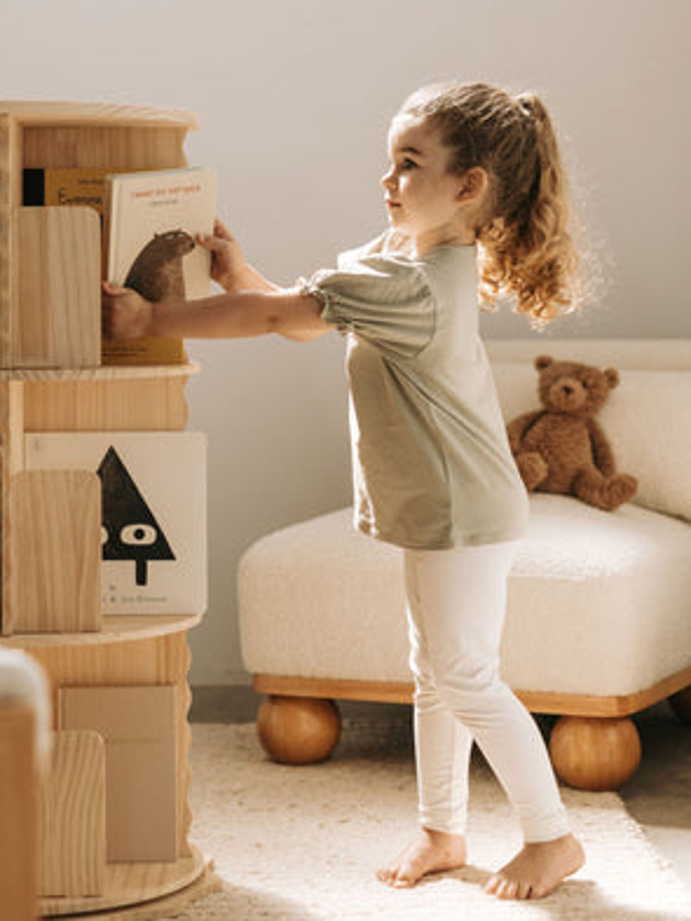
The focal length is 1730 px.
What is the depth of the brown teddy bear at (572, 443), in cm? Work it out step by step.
Edge pixels: (569, 360), (569, 498)
Physical span ~ 24.3 cm
Span in pixels = 498 - 360 = 138 px
Depth = focal length * physical span / span in pixels = 1730 * 24.3 / 138 = 304.6 cm
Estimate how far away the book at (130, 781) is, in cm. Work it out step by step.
Edge pixels: (119, 686), (119, 863)
Physical span ~ 23.1 cm
Span in pixels = 863 - 686 = 177 px
Depth = focal length * physical span / span in pixels = 1730 * 23.1 / 177 = 225.8 cm
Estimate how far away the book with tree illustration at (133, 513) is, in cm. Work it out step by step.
Edge pixels: (112, 433), (112, 617)
Physical span ~ 23.9 cm
Span in pixels = 617 - 433 = 184 px
Depth = focal length * physical span / span in pixels = 1730 * 23.9 / 184 = 224.7 cm
